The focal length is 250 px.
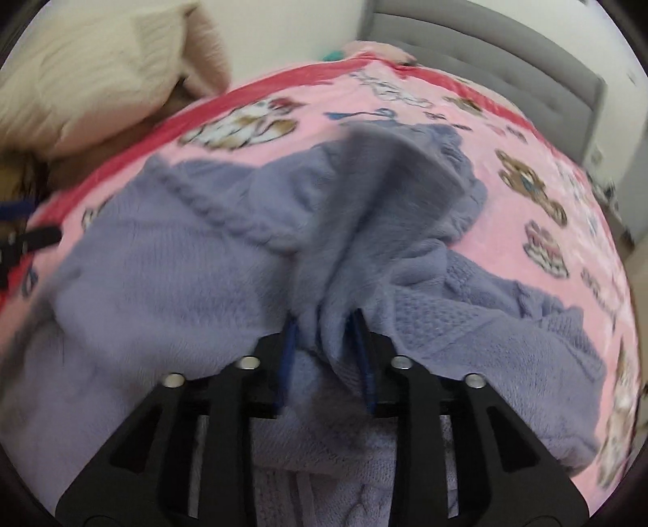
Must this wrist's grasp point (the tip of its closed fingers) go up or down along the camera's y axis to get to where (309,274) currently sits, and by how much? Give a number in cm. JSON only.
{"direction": "up", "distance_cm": 2.9}

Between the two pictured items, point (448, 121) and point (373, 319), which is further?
point (448, 121)

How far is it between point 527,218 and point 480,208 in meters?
0.139

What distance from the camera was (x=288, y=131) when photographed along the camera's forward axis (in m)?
0.353

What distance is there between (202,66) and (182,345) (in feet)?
1.844

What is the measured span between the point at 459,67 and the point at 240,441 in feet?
5.068

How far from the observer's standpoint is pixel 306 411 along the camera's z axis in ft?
0.333

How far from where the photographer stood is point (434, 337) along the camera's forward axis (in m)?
0.120

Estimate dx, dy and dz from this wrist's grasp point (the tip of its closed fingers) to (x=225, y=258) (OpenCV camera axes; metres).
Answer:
(-0.074, -0.036, 0.045)

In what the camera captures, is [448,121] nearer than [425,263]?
No

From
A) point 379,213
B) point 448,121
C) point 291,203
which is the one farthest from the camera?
point 448,121

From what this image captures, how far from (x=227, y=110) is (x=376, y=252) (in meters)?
0.469

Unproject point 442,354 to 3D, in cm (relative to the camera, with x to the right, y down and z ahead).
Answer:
(6.5, 5.2, 11.7)

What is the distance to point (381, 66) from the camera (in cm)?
81.1

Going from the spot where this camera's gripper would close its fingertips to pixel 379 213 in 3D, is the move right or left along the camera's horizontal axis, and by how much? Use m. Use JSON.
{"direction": "right", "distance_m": 0.024}

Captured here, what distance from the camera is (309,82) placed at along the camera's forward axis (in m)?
0.562

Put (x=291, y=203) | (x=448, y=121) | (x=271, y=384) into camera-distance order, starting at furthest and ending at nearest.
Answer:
(x=448, y=121), (x=291, y=203), (x=271, y=384)

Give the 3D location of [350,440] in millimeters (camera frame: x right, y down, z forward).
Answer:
(12, 85, 93)

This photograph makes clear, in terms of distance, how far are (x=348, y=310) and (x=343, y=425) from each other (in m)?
0.057

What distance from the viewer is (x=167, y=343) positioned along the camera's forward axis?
11.8 centimetres

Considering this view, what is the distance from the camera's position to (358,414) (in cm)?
10.1

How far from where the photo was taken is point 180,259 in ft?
0.558

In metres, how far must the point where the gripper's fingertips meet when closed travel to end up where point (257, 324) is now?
0.045

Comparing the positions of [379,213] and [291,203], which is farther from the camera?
[291,203]

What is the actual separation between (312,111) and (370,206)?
39.7 centimetres

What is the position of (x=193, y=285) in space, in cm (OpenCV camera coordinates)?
(-9.1, 1.9, 15.7)

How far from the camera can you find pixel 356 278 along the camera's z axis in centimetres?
11.8
